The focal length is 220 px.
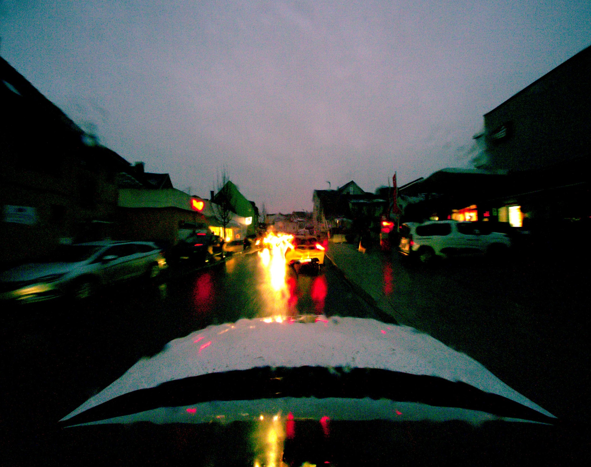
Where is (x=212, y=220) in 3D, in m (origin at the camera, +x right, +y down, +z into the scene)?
(-9.15, -1.24, 23.24)

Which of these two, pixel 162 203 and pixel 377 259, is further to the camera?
pixel 162 203

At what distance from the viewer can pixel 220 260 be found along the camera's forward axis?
43.6 feet

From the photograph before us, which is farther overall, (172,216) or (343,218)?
(343,218)

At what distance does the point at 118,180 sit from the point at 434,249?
2061 centimetres

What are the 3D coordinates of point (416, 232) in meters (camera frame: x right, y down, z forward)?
(5.07, 0.00, 9.59)

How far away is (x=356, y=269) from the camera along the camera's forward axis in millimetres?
8552

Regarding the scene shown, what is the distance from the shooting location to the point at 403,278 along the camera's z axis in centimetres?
661

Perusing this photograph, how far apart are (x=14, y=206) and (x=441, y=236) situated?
59.2ft

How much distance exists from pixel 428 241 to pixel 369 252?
207 inches

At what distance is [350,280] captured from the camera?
689cm

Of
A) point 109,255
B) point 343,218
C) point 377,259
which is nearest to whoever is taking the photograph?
point 109,255

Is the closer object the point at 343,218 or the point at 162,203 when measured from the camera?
the point at 162,203

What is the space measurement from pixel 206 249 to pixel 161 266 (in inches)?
140

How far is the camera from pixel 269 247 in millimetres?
26740

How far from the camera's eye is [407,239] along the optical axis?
989 centimetres

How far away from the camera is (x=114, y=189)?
51.3 ft

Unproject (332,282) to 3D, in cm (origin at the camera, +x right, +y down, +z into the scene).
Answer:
(98, 150, 670)

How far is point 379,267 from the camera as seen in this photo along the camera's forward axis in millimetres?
8632

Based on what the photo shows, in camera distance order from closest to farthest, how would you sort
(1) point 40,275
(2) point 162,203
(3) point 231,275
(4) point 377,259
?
1. (1) point 40,275
2. (3) point 231,275
3. (4) point 377,259
4. (2) point 162,203

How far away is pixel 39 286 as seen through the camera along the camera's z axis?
15.9ft

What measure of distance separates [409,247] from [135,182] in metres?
23.1

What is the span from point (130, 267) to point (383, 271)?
331 inches
